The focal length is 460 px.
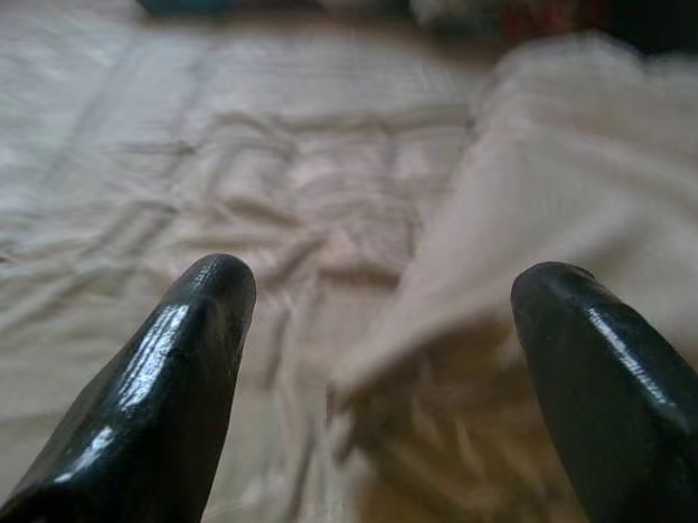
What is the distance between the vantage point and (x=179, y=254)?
456mm

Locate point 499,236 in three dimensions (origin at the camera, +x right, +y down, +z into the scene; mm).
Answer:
(110, -18, 333)

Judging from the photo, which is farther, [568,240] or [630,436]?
[568,240]

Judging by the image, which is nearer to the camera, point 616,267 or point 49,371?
point 616,267

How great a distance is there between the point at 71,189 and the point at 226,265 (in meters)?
0.528

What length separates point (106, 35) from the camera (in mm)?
852

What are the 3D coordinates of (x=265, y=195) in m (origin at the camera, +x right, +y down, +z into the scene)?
(-0.098, -0.078, 0.535)

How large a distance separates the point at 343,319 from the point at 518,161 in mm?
218

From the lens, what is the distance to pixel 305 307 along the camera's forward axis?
41.4cm

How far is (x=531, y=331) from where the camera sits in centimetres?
9.6

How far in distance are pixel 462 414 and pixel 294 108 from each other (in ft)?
1.786

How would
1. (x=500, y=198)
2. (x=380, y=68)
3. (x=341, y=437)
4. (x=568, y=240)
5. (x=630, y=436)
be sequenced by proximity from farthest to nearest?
(x=380, y=68), (x=500, y=198), (x=568, y=240), (x=341, y=437), (x=630, y=436)

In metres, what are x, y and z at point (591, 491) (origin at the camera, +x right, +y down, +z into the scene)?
(0.039, 0.037, 0.074)

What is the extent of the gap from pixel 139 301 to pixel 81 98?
0.447 meters

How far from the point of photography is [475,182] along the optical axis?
16.51 inches

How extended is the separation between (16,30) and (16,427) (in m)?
0.847

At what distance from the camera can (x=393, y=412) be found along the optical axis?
0.285m

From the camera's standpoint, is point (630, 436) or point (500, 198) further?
point (500, 198)

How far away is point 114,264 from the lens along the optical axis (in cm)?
44.2

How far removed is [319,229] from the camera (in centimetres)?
49.1

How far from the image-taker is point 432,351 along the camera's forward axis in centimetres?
26.8

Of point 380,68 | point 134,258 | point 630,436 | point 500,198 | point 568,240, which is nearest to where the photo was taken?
point 630,436

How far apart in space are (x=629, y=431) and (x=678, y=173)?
1.324 feet
